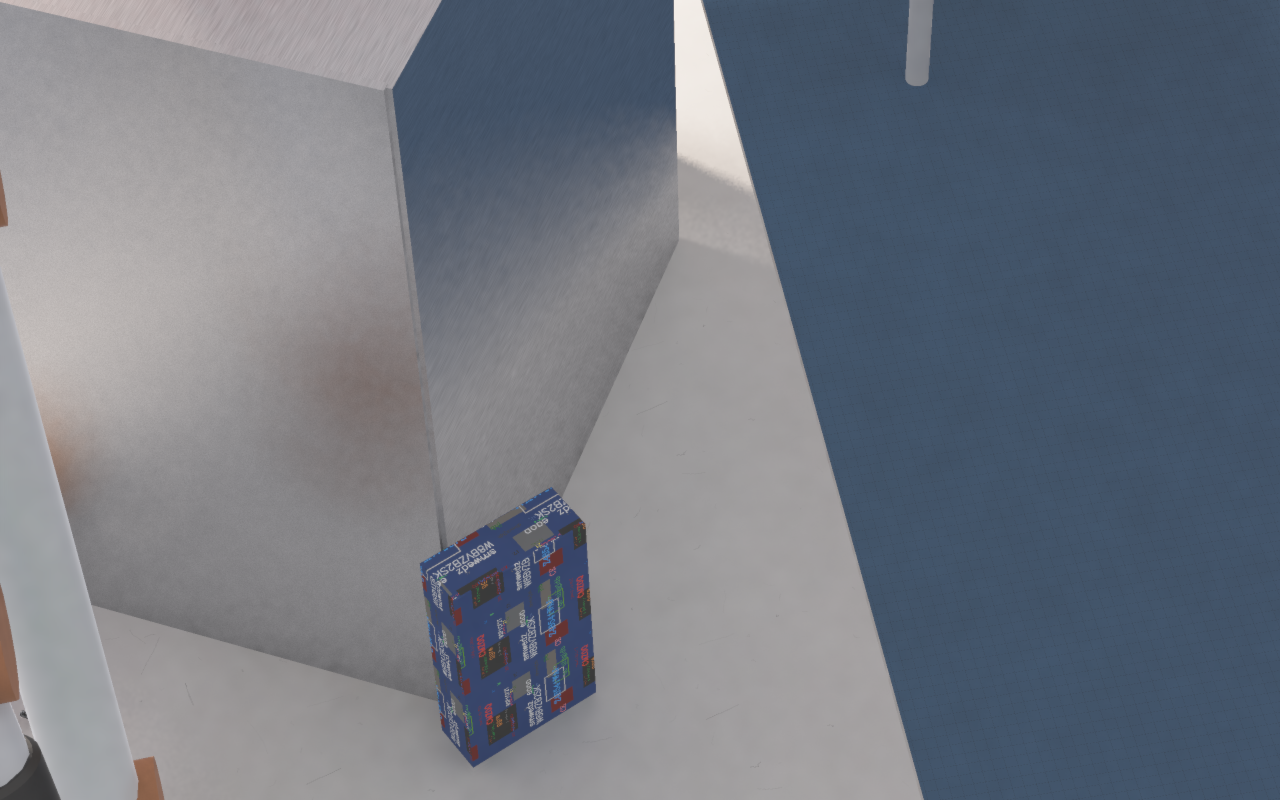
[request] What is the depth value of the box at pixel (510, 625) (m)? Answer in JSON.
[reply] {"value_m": 1.93}
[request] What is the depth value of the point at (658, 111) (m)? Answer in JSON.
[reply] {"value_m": 2.16}
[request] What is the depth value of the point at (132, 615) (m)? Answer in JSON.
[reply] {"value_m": 2.10}
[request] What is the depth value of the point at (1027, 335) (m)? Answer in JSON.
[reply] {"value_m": 3.48}
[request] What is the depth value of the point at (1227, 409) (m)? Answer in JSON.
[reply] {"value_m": 3.41}
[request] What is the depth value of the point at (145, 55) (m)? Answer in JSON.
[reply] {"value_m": 1.65}
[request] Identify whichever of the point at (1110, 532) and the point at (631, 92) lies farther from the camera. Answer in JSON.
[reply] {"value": "point at (1110, 532)"}
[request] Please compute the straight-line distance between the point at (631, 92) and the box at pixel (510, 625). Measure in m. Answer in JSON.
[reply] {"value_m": 0.38}
